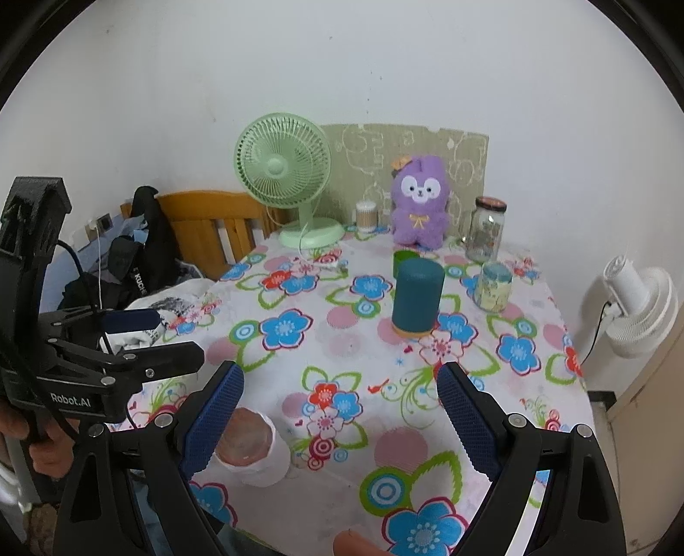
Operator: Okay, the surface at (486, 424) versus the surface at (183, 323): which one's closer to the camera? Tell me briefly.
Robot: Looks like the surface at (486, 424).
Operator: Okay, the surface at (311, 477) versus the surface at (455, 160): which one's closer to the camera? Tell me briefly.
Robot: Looks like the surface at (311, 477).
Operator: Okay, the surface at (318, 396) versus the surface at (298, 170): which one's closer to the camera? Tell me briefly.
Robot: Looks like the surface at (318, 396).
